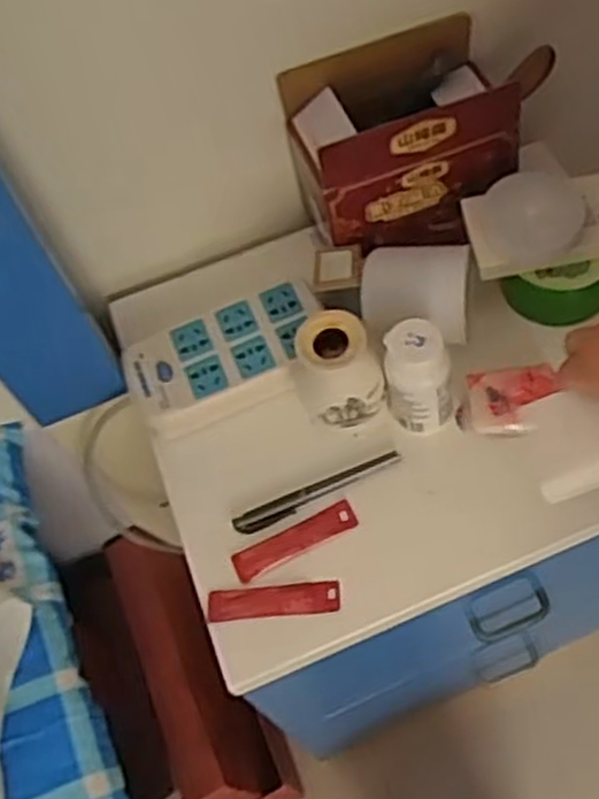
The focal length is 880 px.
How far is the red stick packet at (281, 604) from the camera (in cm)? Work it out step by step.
Edge pixels: (206, 607), (341, 595)
True span across the line of sight ≈ 9.9 cm
Apparent span = √((341 - 206)² + (607 - 595)²) = 136 px
Depth = focal length · true span / apparent span = 880 · 9.9 / 136 = 64.1 cm
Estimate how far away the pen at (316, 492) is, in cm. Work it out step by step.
Edge pixels: (234, 529), (400, 455)
True span across the line of sight ≈ 14.2 cm
Apparent span = √((400 - 234)² + (529 - 455)²) = 182 px
Depth = focal length · true span / apparent span = 880 · 14.2 / 182 = 68.7 cm
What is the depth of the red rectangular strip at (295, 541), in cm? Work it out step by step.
Edge pixels: (235, 572), (352, 509)
True span across the line of sight ≈ 10.2 cm
Apparent span = √((352 - 235)² + (572 - 509)²) = 133 px
Depth = focal length · true span / apparent span = 880 · 10.2 / 133 = 67.5 cm
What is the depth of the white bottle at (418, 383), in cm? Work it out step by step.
Edge pixels: (410, 318), (427, 434)
True span across the line of sight ≈ 9.0 cm
Apparent span = √((427 - 410)² + (434 - 318)²) = 117 px
Depth = focal length · true span / apparent span = 880 · 9.0 / 117 = 67.7 cm
